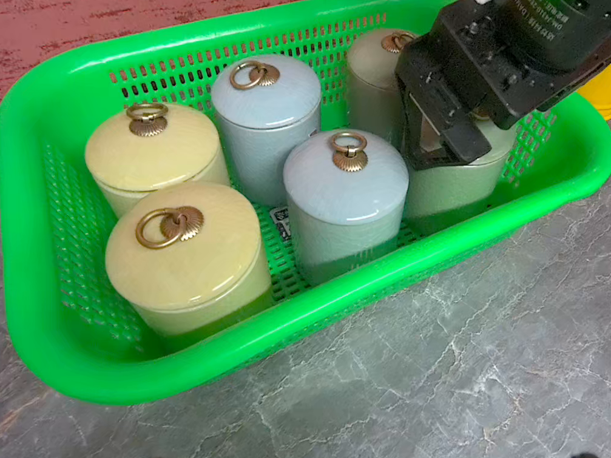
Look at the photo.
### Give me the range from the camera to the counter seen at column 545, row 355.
about 10.7 inches

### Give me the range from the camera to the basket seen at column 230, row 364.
about 7.3 inches

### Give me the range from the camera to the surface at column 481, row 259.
about 12.7 inches

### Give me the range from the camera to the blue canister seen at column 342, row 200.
about 9.5 inches

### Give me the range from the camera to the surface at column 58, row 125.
about 12.5 inches

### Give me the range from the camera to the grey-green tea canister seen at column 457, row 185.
about 11.0 inches

